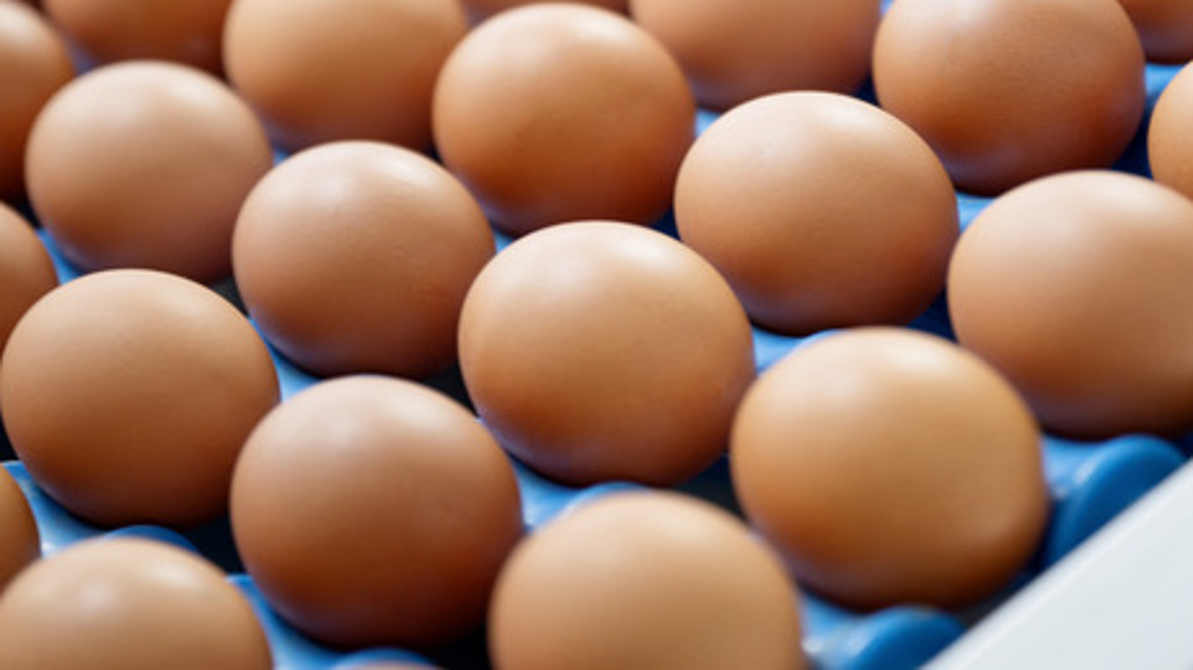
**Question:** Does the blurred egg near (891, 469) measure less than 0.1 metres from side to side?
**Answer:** Yes.

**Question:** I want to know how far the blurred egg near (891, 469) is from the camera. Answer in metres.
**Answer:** The blurred egg near (891, 469) is at a depth of 0.378 metres.

